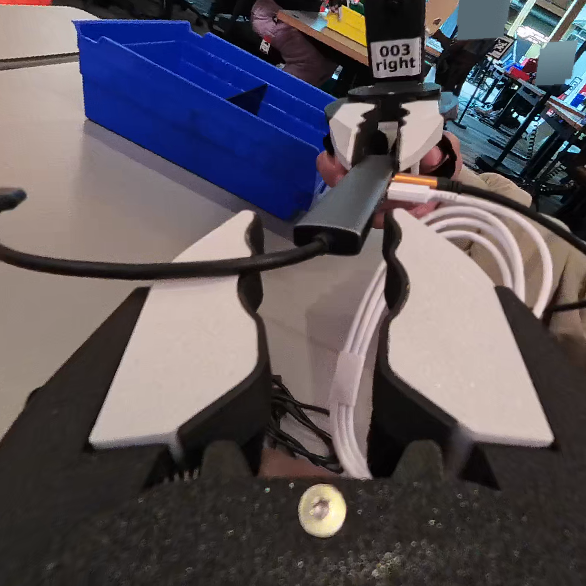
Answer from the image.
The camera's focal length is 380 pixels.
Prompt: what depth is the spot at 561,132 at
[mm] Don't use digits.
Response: Two thousand six hundred eighty millimetres

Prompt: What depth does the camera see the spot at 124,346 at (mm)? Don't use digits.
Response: Eighty-two millimetres

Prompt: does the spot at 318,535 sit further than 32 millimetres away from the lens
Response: Yep

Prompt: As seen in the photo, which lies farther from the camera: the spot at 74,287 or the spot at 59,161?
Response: The spot at 59,161

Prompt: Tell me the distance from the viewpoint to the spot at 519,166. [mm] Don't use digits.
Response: Three thousand eight hundred twenty-eight millimetres

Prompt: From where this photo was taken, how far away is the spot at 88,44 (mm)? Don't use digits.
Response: Three hundred seventy-eight millimetres

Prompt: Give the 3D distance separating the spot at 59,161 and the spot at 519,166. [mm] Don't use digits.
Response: Four thousand five hundred sixty-nine millimetres

